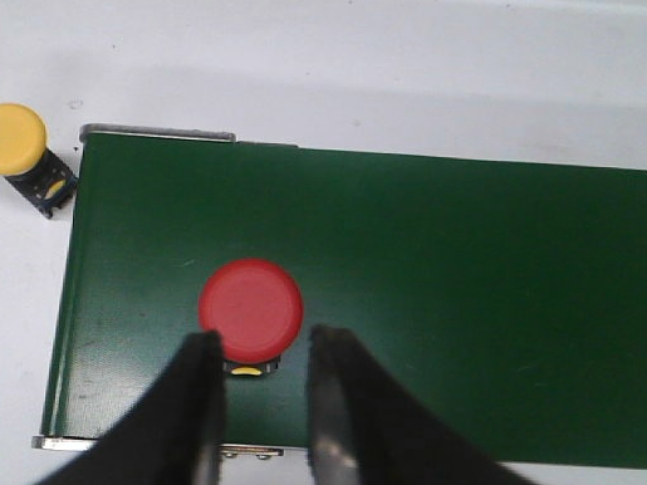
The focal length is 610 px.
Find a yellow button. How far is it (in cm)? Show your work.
Location: (8, 132)
Opposite edges: (6, 103), (6, 175)
Apparent size = 175 − 103 = 72 px
Actual size ≈ 3.7 cm
Depth = focal length × actual size ÷ apparent size = 610 × 3.7 ÷ 72 = 31.3 cm
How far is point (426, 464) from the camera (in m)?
0.071
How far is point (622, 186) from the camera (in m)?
0.319
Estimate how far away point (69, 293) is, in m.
0.296
